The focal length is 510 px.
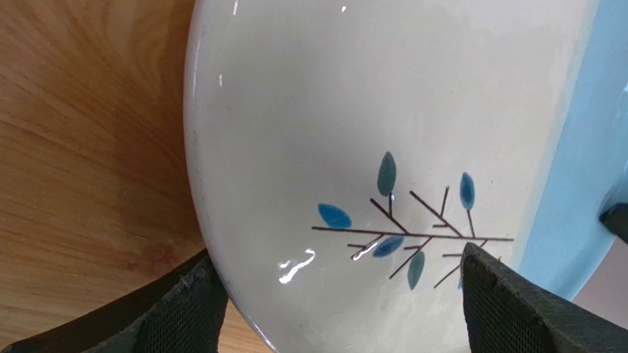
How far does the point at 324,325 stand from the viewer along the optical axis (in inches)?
6.27

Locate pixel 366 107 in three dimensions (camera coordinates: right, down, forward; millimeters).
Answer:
(16, -20, 150)

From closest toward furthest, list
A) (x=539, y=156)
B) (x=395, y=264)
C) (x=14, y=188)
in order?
(x=14, y=188), (x=395, y=264), (x=539, y=156)

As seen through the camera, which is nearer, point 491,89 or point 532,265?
point 491,89

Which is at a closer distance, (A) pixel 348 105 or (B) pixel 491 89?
(A) pixel 348 105

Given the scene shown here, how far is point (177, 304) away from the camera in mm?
102

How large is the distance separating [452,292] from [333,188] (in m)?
0.072

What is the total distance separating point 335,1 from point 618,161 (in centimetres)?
16.5

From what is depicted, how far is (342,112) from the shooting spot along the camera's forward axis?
0.145 m

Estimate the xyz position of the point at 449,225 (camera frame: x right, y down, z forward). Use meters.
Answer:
(0.049, 0.018, 0.181)

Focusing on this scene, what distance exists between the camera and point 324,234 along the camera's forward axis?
0.500 feet

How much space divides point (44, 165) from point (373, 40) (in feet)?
0.293

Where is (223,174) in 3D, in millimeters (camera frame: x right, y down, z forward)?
(-23, 0, 130)

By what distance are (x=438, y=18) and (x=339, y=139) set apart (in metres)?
0.049

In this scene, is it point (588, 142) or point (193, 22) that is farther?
point (588, 142)

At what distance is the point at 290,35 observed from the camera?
0.428 feet

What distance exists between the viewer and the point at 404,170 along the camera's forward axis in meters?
0.163

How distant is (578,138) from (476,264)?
0.116m

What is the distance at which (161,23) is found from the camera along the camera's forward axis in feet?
0.395

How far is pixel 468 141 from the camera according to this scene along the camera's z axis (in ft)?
0.578

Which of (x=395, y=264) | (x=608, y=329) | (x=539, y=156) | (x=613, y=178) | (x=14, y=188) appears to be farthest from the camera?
(x=613, y=178)

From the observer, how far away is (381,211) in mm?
162

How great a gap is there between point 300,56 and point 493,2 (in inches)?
2.98
